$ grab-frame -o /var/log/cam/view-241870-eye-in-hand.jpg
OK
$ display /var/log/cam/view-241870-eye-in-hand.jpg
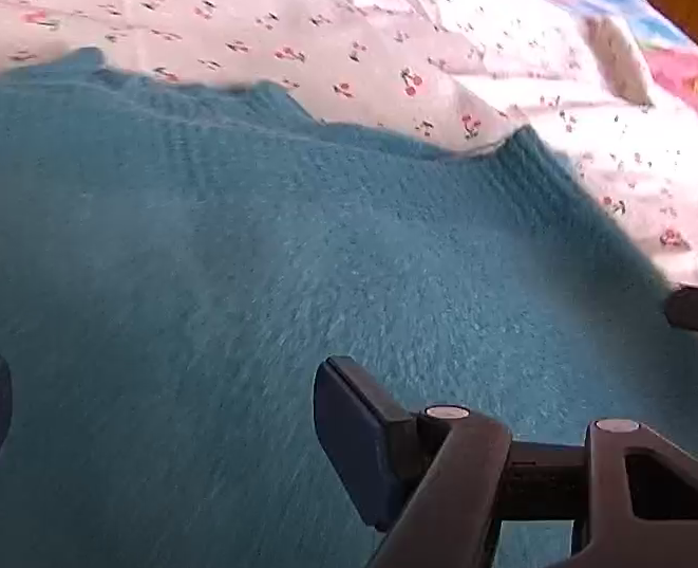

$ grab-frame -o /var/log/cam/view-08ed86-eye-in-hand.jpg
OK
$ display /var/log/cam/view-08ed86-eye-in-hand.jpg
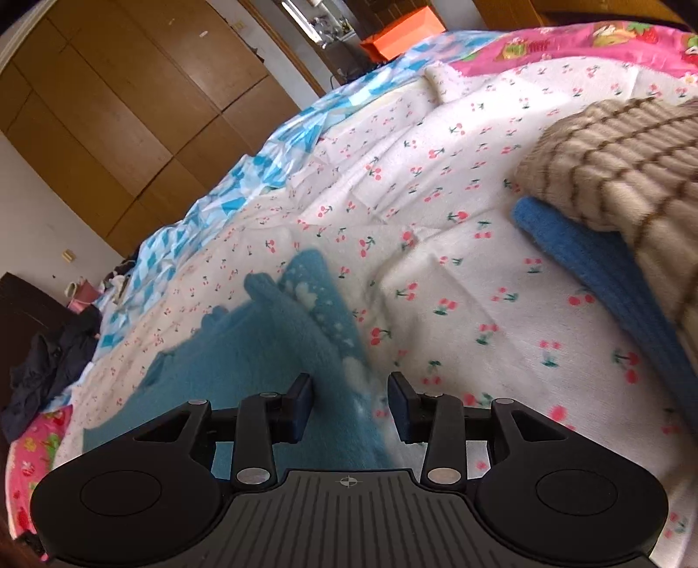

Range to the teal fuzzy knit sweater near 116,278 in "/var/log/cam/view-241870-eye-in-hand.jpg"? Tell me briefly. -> Maybe 0.229 m.
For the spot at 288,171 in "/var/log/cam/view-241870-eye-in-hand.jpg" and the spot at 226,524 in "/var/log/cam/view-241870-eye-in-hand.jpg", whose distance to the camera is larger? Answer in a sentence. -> That's the spot at 288,171 in "/var/log/cam/view-241870-eye-in-hand.jpg".
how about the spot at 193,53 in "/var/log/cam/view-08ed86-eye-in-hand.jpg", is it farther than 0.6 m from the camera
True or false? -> True.
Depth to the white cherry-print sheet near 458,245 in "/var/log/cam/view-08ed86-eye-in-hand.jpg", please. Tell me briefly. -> Looks like 0.183 m.
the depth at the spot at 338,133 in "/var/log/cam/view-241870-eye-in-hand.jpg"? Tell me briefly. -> 0.389 m or so.
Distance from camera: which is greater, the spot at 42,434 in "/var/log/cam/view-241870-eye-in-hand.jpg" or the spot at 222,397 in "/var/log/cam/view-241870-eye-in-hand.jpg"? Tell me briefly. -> The spot at 222,397 in "/var/log/cam/view-241870-eye-in-hand.jpg", by depth.
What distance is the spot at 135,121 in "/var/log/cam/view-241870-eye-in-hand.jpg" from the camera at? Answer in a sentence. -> I'd say 0.295 m.
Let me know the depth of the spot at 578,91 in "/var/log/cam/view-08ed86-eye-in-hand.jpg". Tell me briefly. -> Maybe 0.207 m.
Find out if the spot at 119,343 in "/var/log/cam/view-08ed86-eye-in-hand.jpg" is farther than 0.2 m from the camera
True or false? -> True.
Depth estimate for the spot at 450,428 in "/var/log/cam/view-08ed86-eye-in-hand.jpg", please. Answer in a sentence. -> It's roughly 0.076 m from the lens.
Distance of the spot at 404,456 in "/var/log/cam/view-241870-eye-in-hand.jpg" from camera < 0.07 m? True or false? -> False.
